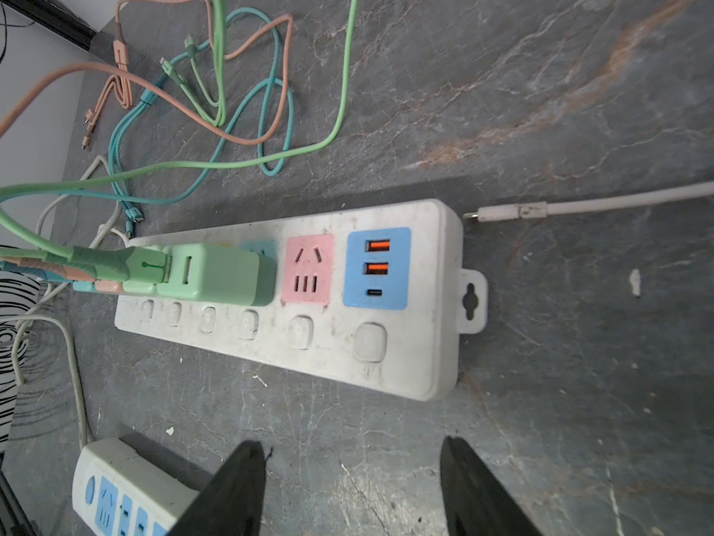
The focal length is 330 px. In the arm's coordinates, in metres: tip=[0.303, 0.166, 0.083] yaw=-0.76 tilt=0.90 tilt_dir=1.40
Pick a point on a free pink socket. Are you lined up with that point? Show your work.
Free pink socket: pixel (309, 251)
Going straight down, the gripper lands at: (438, 414)
Gap right in the picture: about -0.048 m
Gap up in the picture: about 0.073 m
Picture right, in the arm's axes = (cos(yaw), sin(yaw)) = (cos(-0.76), sin(-0.76)) = (0.725, -0.689)
Picture up, in the arm's axes = (-sin(yaw), cos(yaw)) = (0.689, 0.725)
Move = gap right * picture right + gap up * picture up = -0.048 * (0.725, -0.689) + 0.073 * (0.689, 0.725) = (0.015, 0.086) m
New position = tip + move = (0.303, 0.166) + (0.015, 0.086) = (0.318, 0.252) m
Distance to move = sqrt(0.015^2 + 0.086^2) = 0.087 m
Lined up (within 0.02 m)? 0.087 >= 0.02, so no
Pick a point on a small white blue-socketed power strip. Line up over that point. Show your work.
Small white blue-socketed power strip: pixel (128, 500)
Going straight down, the gripper lands at: (438, 414)
Gap right in the picture: about -0.229 m
Gap up in the picture: about -0.071 m
Picture right, in the arm's axes = (cos(yaw), sin(yaw)) = (cos(-0.76), sin(-0.76)) = (0.725, -0.689)
Picture up, in the arm's axes = (-sin(yaw), cos(yaw)) = (0.689, 0.725)
Move = gap right * picture right + gap up * picture up = -0.229 * (0.725, -0.689) + (-0.071) * (0.689, 0.725) = (-0.215, 0.106) m
New position = tip + move = (0.303, 0.166) + (-0.215, 0.106) = (0.088, 0.272) m
Distance to move = sqrt((-0.215)^2 + 0.106^2) = 0.240 m
Lined up to begin with (within 0.02 m)? 0.240 >= 0.02, so no
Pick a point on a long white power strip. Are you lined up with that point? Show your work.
Long white power strip: pixel (378, 299)
Going straight down, the gripper lands at: (438, 414)
Gap right in the picture: about -0.009 m
Gap up in the picture: about 0.046 m
Picture right, in the arm's axes = (cos(yaw), sin(yaw)) = (cos(-0.76), sin(-0.76)) = (0.725, -0.689)
Picture up, in the arm's axes = (-sin(yaw), cos(yaw)) = (0.689, 0.725)
Move = gap right * picture right + gap up * picture up = -0.009 * (0.725, -0.689) + 0.046 * (0.689, 0.725) = (0.025, 0.040) m
New position = tip + move = (0.303, 0.166) + (0.025, 0.040) = (0.328, 0.206) m
Distance to move = sqrt(0.025^2 + 0.040^2) = 0.047 m
Lined up (within 0.02 m)? 0.047 >= 0.02, so no
